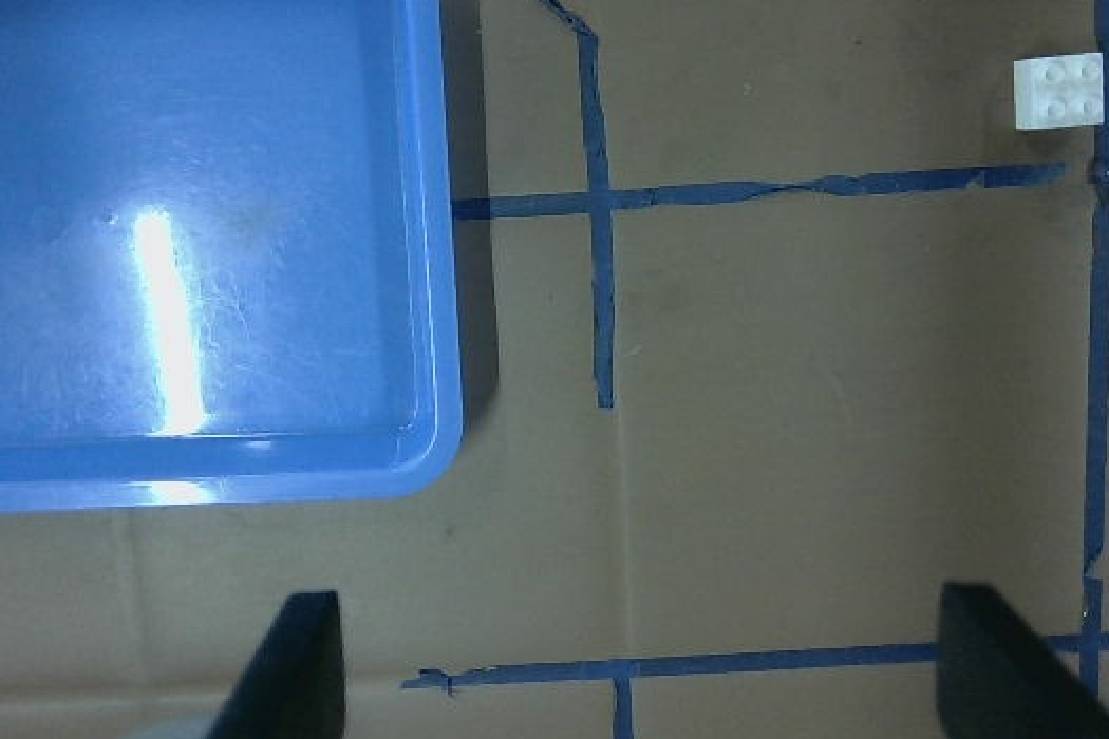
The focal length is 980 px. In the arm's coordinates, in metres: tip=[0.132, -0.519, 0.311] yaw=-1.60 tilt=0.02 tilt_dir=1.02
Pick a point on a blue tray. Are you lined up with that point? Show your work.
Blue tray: pixel (170, 260)
Where the gripper would land: (600, 321)
Error right in the picture ≈ -0.206 m
Error up in the picture ≈ 0.034 m
Picture right, in the arm's axes = (cos(yaw), sin(yaw)) = (cos(-1.60), sin(-1.60)) = (-0.029, -1.000)
Picture up, in the arm's axes = (-sin(yaw), cos(yaw)) = (1.000, -0.029)
Move = error right × picture right + error up × picture up = -0.206 × (-0.029, -1.000) + 0.034 × (1.000, -0.029) = (0.040, 0.205) m
New position = tip + move = (0.132, -0.519) + (0.040, 0.205) = (0.172, -0.314) m
Distance to move = √(0.040² + 0.205²) = 0.209 m
Lined up (within 0.02 m)? 0.209 ≥ 0.02, so no
